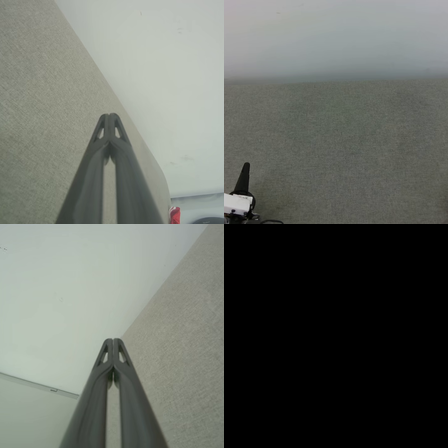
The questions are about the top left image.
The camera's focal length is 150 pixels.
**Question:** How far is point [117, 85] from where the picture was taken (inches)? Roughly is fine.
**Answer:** 26 in

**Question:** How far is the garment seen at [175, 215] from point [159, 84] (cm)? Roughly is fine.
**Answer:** 50 cm

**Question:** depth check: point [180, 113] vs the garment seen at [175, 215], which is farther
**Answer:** point [180, 113]

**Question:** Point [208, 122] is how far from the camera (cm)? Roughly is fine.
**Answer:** 74 cm

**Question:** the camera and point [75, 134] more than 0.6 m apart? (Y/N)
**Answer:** N

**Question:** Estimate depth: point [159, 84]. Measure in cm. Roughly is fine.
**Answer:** 63 cm

